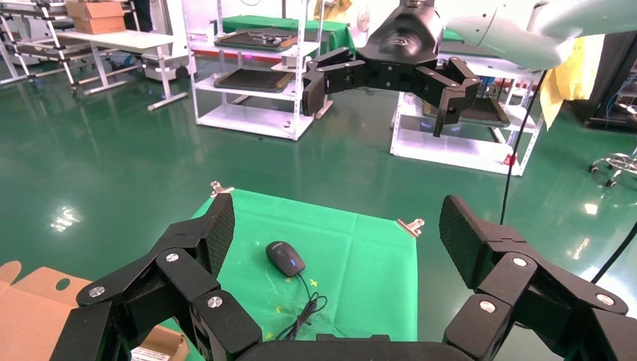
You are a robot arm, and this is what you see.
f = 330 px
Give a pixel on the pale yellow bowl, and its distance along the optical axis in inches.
not in view

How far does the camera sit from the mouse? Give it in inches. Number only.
29

